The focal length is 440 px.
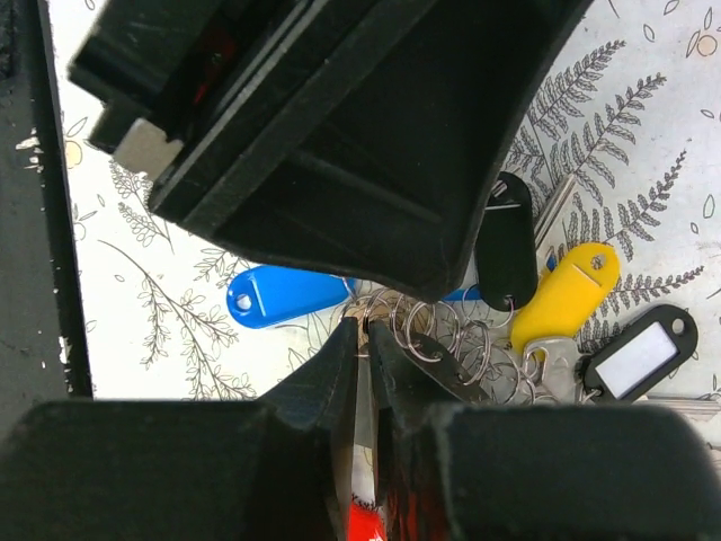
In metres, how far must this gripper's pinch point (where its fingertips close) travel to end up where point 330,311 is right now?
0.020

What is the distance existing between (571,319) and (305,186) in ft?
0.378

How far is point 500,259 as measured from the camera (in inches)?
6.03

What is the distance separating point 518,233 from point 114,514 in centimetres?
14.5

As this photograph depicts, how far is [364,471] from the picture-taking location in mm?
165

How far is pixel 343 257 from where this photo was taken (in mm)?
102

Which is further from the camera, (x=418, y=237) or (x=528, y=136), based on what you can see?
(x=528, y=136)

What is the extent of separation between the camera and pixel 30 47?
164mm

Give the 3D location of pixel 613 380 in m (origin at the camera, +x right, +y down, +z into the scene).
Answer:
(0.089, 0.038, 0.157)

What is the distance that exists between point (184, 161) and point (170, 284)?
112 mm

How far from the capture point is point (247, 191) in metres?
0.068

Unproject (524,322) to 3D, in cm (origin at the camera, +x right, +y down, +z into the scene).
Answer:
(5.7, 1.7, 15.7)

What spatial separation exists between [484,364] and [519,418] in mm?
135

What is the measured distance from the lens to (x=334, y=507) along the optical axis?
2.62 inches

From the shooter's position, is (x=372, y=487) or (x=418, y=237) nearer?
(x=418, y=237)

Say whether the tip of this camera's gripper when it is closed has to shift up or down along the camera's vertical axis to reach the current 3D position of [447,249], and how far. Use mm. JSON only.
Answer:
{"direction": "up", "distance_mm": 25}

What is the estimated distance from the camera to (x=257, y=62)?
2.37 inches

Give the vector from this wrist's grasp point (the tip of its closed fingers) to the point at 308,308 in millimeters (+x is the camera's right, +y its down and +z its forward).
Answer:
(-20, -7, 12)

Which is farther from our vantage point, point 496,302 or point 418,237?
point 496,302

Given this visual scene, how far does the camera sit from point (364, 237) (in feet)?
0.328

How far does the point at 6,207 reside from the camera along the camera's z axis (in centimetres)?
16.5

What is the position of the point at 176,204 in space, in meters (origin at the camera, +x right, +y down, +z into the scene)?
(-0.029, -0.011, 0.069)

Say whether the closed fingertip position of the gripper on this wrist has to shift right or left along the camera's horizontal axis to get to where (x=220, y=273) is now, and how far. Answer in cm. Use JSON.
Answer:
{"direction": "left", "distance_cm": 5.3}

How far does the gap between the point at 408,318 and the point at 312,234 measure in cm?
7.6

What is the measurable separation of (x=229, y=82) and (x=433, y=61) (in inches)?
1.28
